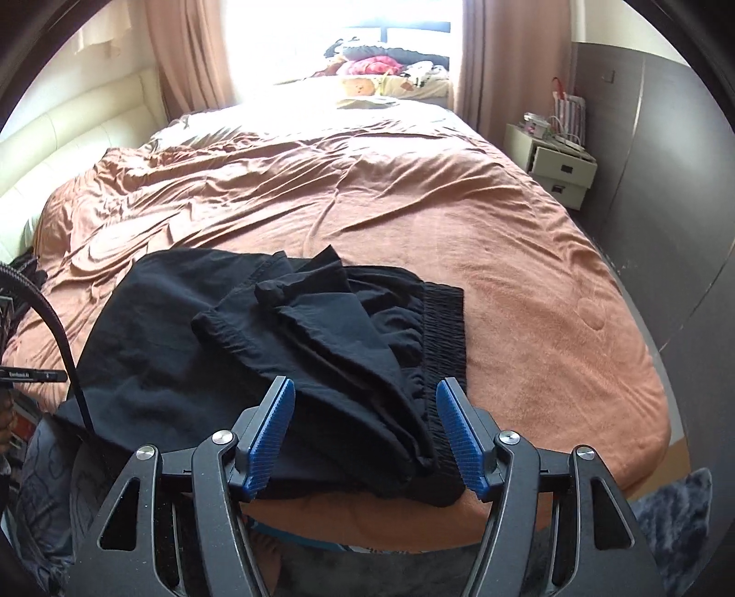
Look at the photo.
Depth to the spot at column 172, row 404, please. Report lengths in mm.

201 mm.

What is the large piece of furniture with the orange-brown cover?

Bed

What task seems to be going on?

A gripper seems to be folding a black garment on a bed.

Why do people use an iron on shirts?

To remove wrinkles

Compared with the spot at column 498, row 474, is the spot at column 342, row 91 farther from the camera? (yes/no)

Yes.

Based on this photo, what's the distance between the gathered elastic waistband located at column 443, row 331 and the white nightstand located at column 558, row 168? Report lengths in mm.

1360 mm.

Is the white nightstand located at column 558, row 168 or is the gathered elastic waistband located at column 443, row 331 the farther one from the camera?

The white nightstand.

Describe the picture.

A black gripper with blue finger pads is held over a dark garment with an elastic waistband, lying on a bed with an orange-brown sheet in a bright bedroom.

